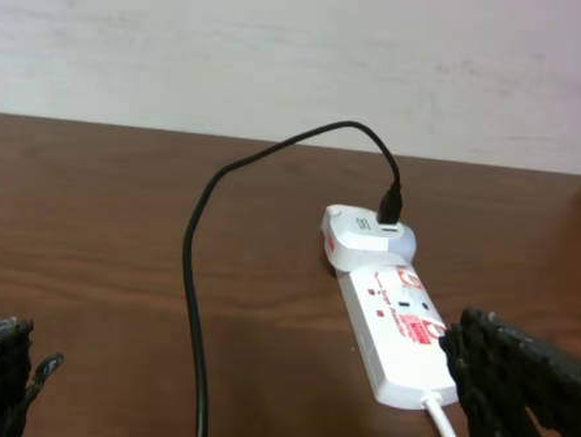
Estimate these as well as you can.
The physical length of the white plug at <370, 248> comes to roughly 6.4 inches.
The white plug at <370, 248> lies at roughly 13.5 inches from the camera.
